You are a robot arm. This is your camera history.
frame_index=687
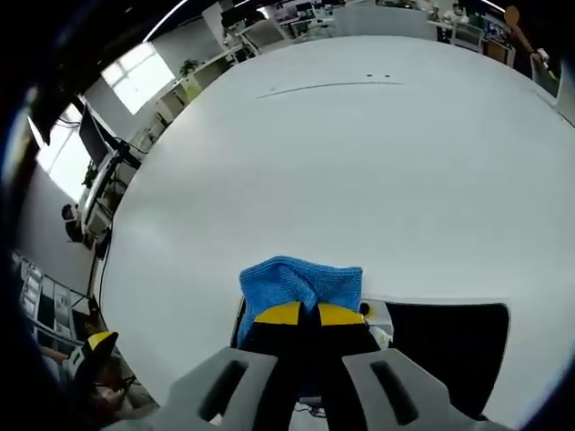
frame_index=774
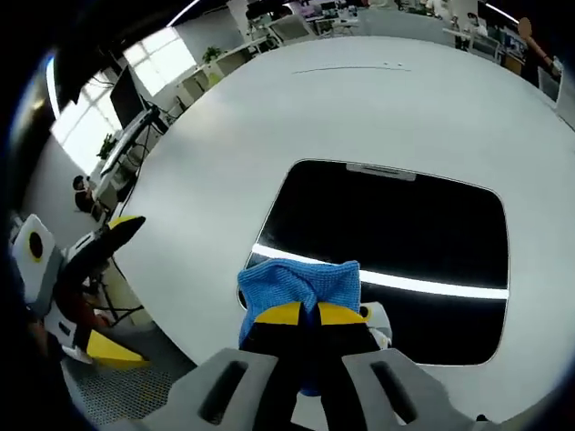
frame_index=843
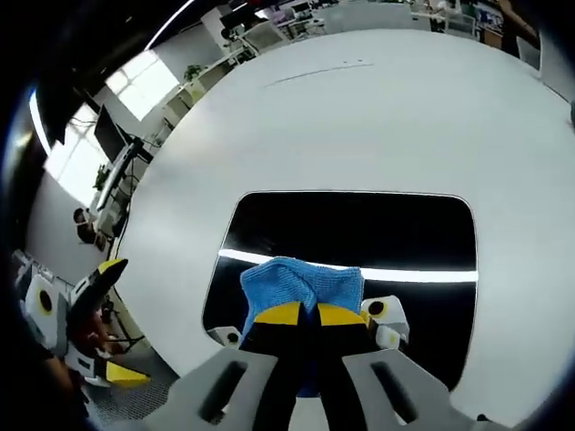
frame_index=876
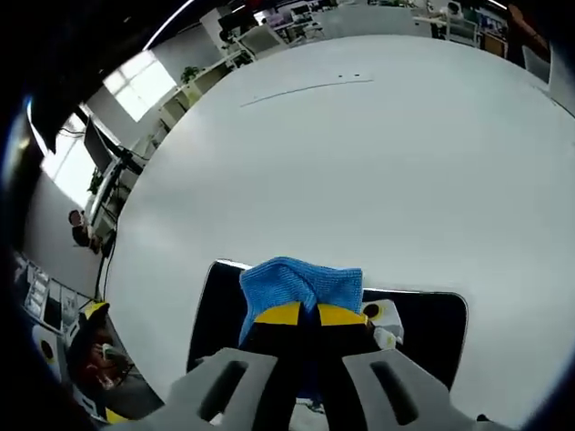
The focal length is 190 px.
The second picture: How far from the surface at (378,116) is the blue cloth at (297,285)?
234 millimetres

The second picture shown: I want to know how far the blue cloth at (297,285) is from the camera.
110 millimetres

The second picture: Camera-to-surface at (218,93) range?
547 millimetres

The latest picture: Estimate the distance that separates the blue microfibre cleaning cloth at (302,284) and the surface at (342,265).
46 millimetres

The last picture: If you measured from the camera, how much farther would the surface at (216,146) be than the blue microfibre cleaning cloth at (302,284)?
218 millimetres

